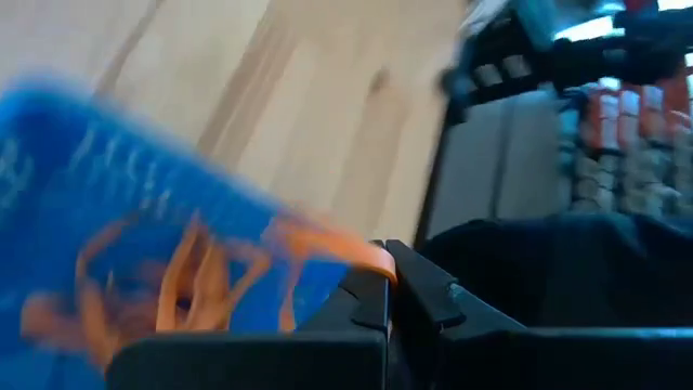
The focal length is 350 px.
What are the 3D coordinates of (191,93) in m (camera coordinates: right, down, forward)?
(-0.081, -0.054, 0.179)

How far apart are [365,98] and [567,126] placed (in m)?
3.639

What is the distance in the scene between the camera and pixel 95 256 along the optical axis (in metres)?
0.146

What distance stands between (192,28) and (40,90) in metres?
0.104

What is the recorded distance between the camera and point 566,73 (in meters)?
0.535

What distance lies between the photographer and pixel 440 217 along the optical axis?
326 mm

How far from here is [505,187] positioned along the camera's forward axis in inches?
90.64

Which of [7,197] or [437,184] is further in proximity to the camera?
[437,184]

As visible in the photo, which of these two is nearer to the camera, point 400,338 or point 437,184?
point 400,338

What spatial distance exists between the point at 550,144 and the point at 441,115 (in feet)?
10.109

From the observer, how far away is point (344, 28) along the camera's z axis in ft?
0.841

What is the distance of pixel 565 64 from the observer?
1.746 feet

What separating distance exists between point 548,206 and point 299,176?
120.88 inches

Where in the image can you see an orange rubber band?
(325,241)

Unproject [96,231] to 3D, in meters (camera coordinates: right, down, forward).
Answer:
(-0.107, 0.014, 0.146)

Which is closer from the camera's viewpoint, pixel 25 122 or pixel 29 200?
pixel 25 122

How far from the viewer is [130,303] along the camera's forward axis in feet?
0.493

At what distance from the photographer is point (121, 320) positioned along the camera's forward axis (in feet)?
0.482
